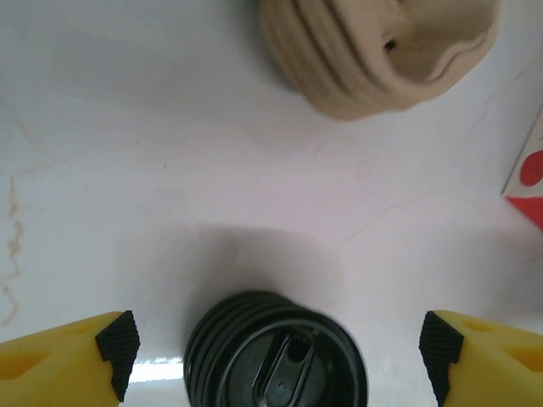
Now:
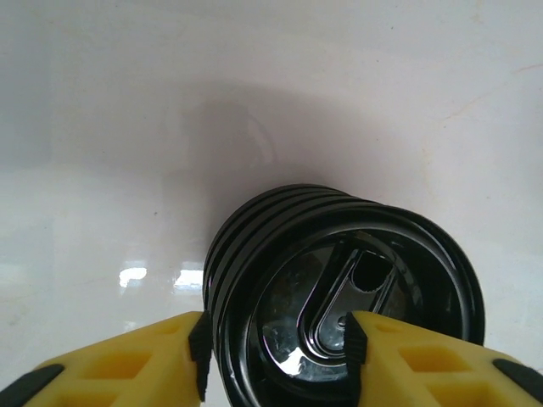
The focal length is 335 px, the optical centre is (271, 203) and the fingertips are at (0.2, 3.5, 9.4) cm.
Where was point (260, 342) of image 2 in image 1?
[227, 404]
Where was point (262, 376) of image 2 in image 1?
out of view
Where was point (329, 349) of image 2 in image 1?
[274, 405]
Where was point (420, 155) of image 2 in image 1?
[334, 263]
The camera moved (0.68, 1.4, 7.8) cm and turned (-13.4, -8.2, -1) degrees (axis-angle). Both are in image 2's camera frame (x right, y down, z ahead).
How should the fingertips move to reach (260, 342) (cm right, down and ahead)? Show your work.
Match in image 1: (227, 404)
Lens distortion: small
With the camera's turn undone = (227, 404) rotated by (13.4, 8.2, 1) degrees = (275, 308)
Shift in y = 308 − 342 = -34 px
Pixels from centre = 308 − 203 = 105 px
Depth = (focal length × move down − pixels from centre × move ahead) / shift = (335 × 1.4 − 105 × 7.8) / (-34) = (469 − 819) / (-34) = -350 / (-34) = 10.3 cm
Right of the camera = (x − centre x) × depth / focal length = (260 − 271) × 10.3 / 335 = -0.3 cm
Down from the camera = (y − centre y) × depth / focal length = (342 − 203) × 10.3 / 335 = 4.3 cm
Offset = (right, down, depth) − fingertips = (-0.3, 4.3, 10.3) − (0.2, 3.5, 9.4) = (-0.5, 0.8, 0.9) cm
Would the fingertips close on that exact spot? maybe
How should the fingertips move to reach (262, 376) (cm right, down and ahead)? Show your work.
Match in image 1: out of view, so can't triangulate
Depth ≈ 10.8 cm
Right of the camera = (x − centre x) × depth / focal length = (262 − 271) × 10.8 / 335 = -0.3 cm
Down from the camera = (y − centre y) × depth / focal length = (376 − 203) × 10.8 / 335 = 5.6 cm
Offset = (right, down, depth) − fingertips = (-0.3, 5.6, 10.8) − (0.2, 3.5, 9.4) = (-0.5, 2.1, 1.4) cm
Would the fingertips close on that exact spot? no
